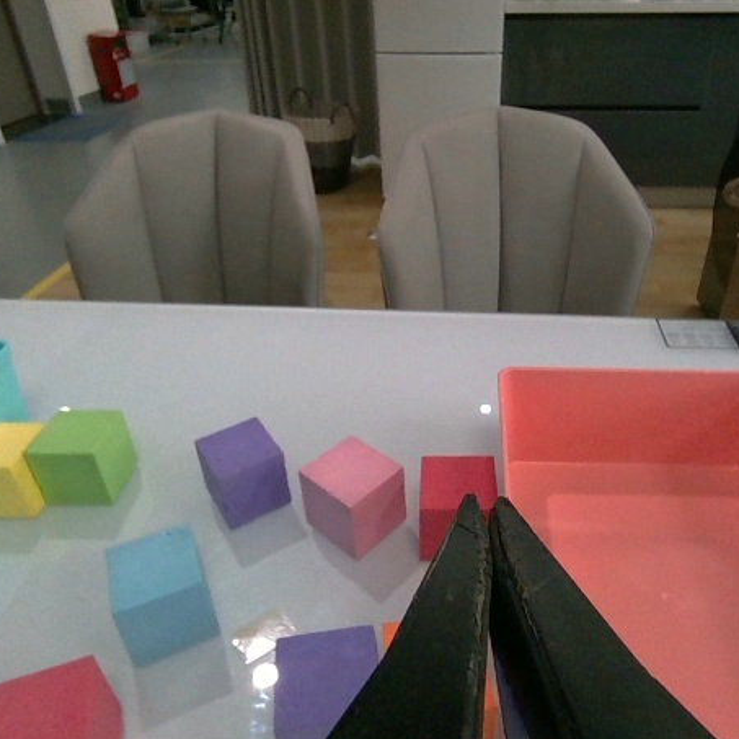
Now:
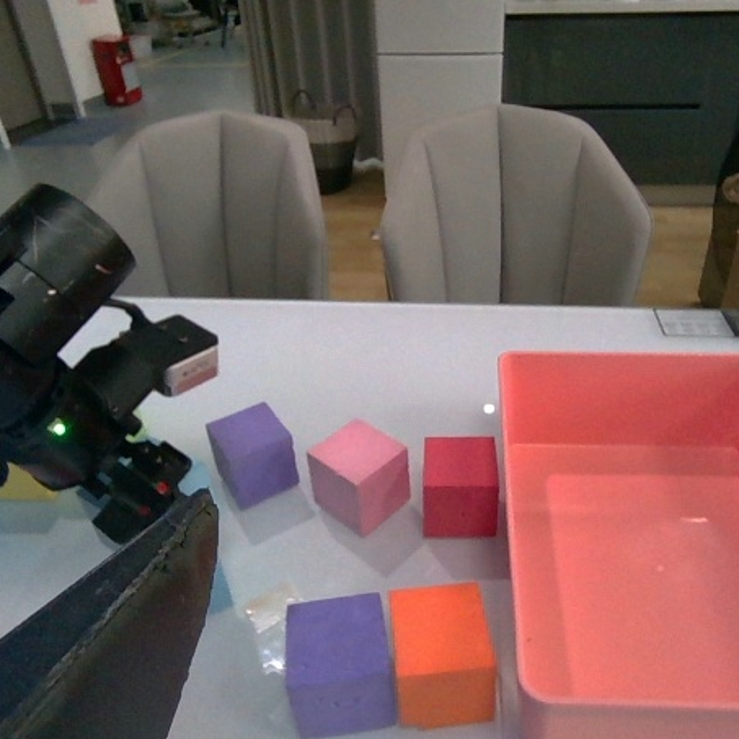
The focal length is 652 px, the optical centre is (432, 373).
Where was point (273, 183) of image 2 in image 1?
[268, 185]
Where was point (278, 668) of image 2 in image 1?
[266, 701]
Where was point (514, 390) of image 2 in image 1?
[514, 407]
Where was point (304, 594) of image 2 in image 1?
[294, 622]
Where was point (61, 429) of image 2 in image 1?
moved
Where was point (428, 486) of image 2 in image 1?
[424, 508]
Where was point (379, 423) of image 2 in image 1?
[374, 437]
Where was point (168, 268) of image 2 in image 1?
[161, 270]
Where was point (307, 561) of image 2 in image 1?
[298, 586]
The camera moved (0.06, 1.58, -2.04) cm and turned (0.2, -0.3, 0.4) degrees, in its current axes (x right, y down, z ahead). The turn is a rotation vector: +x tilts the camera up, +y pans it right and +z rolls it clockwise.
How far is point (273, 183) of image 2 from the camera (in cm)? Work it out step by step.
Same point in image 1: (268, 185)
Lens distortion: small
With the camera's turn undone = (268, 185) rotated by (-0.2, 0.3, -0.4) degrees = (270, 189)
Shift in y = 189 − 183 = 6 px, too small to triangulate
Depth ≈ 105.7 cm
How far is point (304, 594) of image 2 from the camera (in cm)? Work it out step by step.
Same point in image 1: (294, 622)
Lens distortion: small
With the camera's turn undone = (294, 622) rotated by (-0.2, 0.3, -0.4) degrees = (299, 625)
Shift in y = 625 − 594 = 31 px
Pixels from centre = 625 − 373 = 252 px
Depth = (focal length × move down − pixels from centre × move ahead) / shift = (652 × 1.58 − 252 × (-2.04)) / 31 = (1030.16 − (-514.08)) / 31 = 1544.24 / 31 = 49.8 cm
